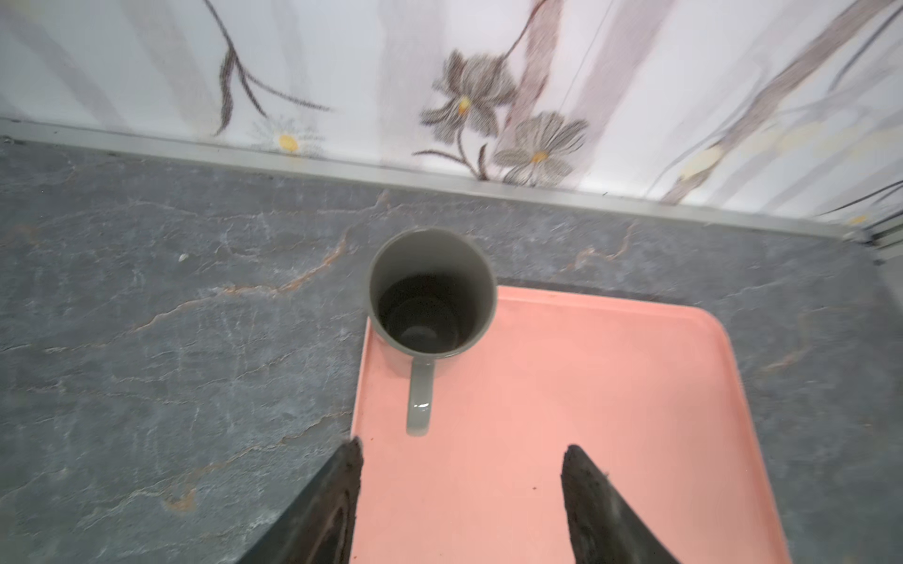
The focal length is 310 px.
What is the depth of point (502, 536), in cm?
24.7
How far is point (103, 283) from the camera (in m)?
0.263
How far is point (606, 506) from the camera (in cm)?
6.9
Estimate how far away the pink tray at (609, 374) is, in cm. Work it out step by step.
Physical size ~ 38.1 cm
Edge pixels: (352, 425), (751, 425)
Apparent size = 751 - 352 = 399 px
Distance from the camera = focal length * physical size / apparent size = 310 * 38.1 / 399 = 29.6 cm
